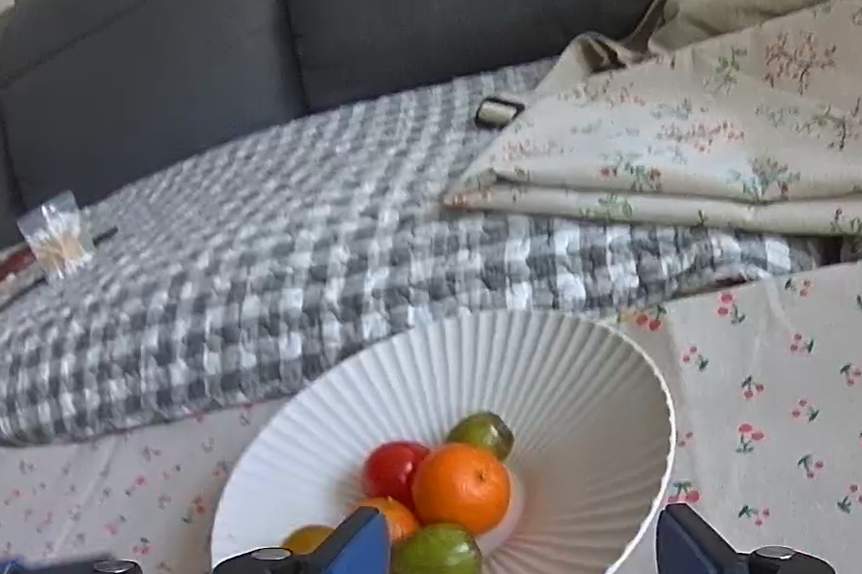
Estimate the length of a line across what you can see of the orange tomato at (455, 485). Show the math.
Actual size ≈ 4.1 cm
Opposite edges: (416, 476), (509, 499)
Size in the image = √((509 − 416)² + (499 − 476)²) = 96 px
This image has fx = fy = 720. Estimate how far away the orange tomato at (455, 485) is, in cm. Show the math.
Distance = focal length × actual size / size in the image = 720 × 4.1 / 96 = 30.7 cm
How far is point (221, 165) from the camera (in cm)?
81.8
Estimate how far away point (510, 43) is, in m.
0.800
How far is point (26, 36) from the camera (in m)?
0.951
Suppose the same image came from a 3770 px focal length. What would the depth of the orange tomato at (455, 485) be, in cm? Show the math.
Distance = focal length × actual size / size in the image = 3770 × 4.1 / 96 = 161.0 cm
